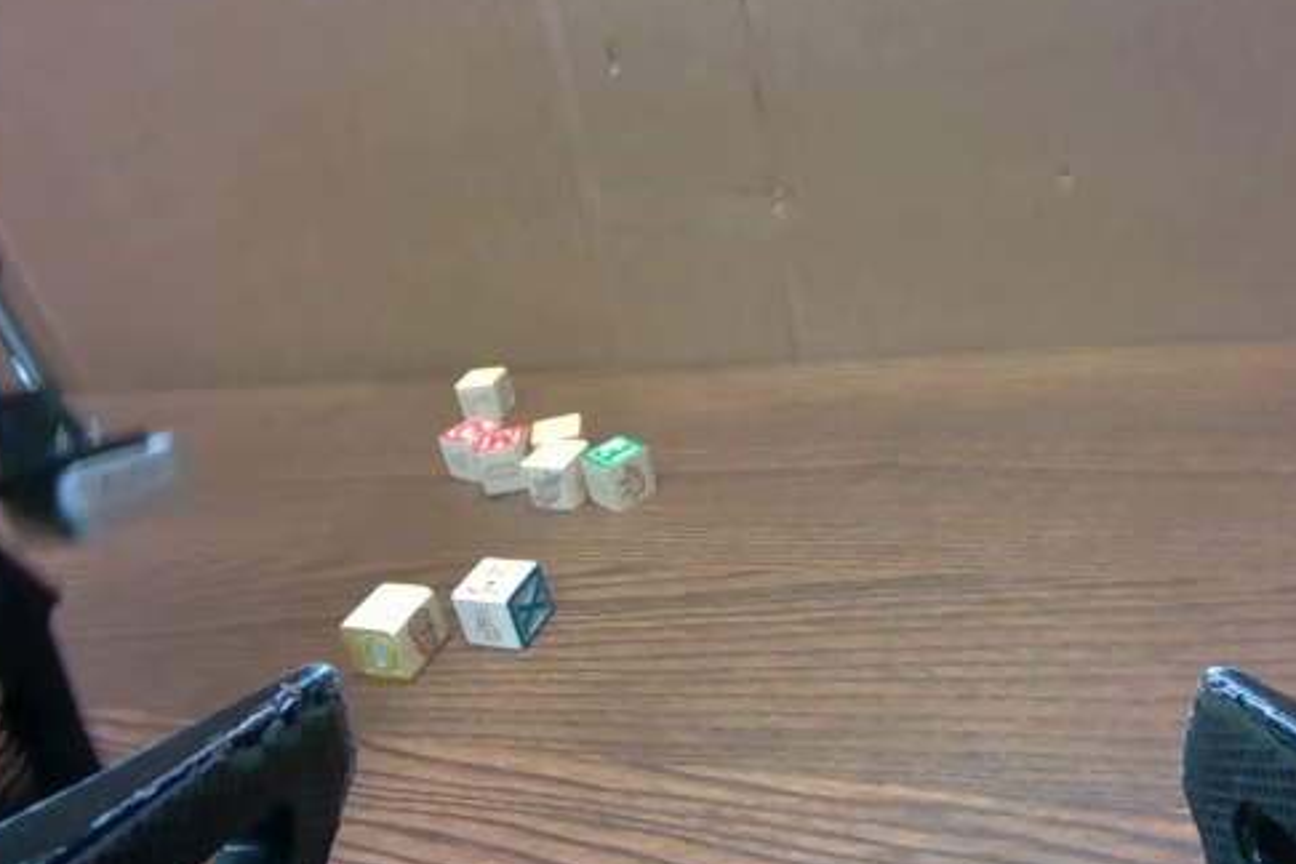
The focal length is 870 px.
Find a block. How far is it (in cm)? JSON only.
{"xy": [393, 628], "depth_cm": 38.5}
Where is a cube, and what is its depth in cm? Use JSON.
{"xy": [620, 476], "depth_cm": 49.1}
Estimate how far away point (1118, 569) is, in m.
0.39
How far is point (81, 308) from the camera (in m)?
0.85
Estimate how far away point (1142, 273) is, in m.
0.56
